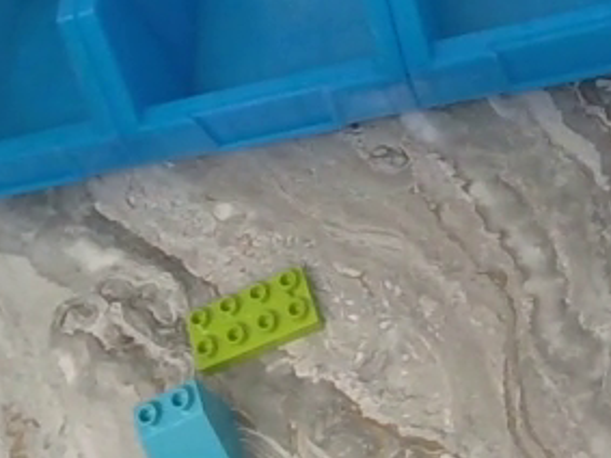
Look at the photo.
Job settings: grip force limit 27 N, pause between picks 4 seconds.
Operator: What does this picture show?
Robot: Two toy building bricks, one lime green and one light blue, lie on a marbled surface near blue plastic bins.
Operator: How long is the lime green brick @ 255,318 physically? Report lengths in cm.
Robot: About 6.3 centimeters
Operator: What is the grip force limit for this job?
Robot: 27 N
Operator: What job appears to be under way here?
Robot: It looks like toy bricks are being picked up and sorted into blue bins.
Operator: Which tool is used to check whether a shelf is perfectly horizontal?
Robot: A spirit level
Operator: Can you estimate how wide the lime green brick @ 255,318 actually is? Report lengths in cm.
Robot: About 3.2 centimeters
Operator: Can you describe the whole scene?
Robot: A row of blue plastic bins runs across the top of the view, on a grey and brown marble-patterned surface. Below them are a lime green toy brick with eight studs and a light blue toy brick partly cut off by the bottom edge.
